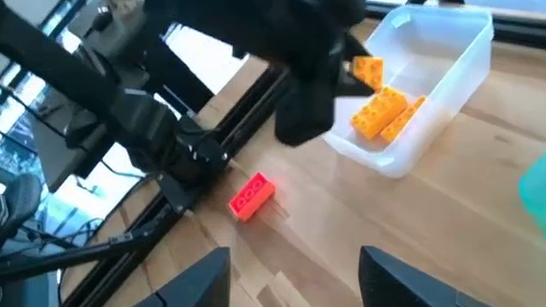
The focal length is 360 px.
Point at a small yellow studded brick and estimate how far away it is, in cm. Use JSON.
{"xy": [387, 104], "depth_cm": 43.6}
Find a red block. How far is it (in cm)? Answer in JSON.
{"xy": [255, 192], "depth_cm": 49.7}
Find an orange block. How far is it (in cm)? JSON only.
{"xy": [367, 65], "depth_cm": 37.0}
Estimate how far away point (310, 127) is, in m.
0.30
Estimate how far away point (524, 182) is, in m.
0.27
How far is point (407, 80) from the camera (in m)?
0.46
